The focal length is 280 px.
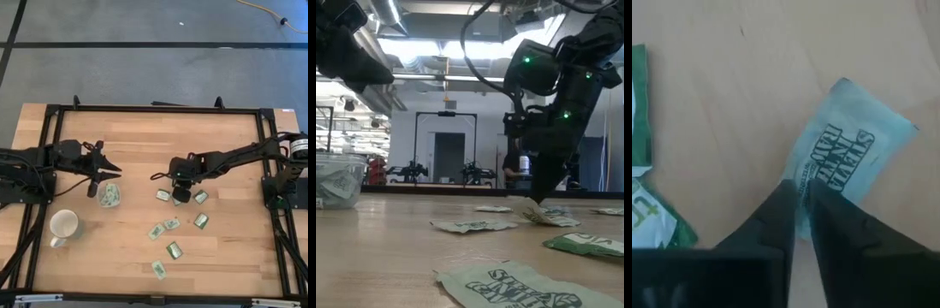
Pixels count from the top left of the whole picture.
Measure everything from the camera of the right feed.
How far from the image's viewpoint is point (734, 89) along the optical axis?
0.11 metres

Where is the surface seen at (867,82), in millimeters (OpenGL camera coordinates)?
(32, 28, -110)

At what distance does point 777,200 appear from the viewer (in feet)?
0.28

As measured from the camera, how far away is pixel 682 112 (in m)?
0.10

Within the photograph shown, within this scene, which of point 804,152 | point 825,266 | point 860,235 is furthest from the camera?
point 804,152

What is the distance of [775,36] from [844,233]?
0.08 m

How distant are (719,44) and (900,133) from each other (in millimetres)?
75

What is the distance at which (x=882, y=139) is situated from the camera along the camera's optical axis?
0.333 feet

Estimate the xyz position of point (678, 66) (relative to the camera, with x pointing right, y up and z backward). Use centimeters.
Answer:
(-4.2, 3.4, -10.5)

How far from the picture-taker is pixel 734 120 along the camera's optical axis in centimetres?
10.7

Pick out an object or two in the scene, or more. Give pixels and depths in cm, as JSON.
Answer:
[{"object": "pale green sachet", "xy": [854, 150], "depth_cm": 10.3}]

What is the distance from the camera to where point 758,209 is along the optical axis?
0.08 m

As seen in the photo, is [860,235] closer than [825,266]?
Yes

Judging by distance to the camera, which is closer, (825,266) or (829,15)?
(825,266)

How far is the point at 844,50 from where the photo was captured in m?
0.11

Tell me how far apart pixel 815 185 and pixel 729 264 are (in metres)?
0.07

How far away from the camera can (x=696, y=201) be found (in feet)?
0.35
